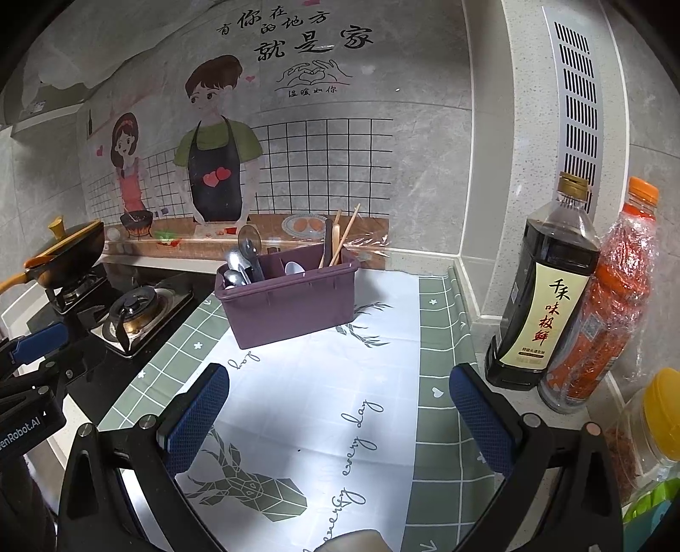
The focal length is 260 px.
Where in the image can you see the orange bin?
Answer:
Not visible
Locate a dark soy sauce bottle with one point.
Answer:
column 540, row 289
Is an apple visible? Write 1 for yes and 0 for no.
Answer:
0
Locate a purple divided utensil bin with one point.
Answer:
column 293, row 306
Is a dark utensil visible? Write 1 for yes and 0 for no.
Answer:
1
